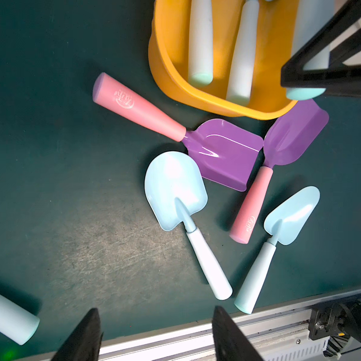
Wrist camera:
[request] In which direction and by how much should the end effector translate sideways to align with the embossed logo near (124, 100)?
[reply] About 0.031 metres left.
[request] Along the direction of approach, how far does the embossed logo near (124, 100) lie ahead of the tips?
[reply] 0.142 metres.
